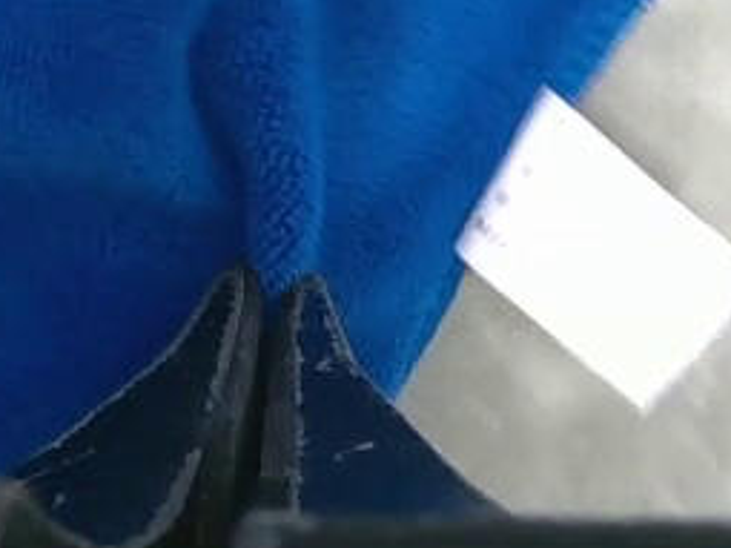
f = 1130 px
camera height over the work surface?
0.140 m

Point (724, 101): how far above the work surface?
0.000 m

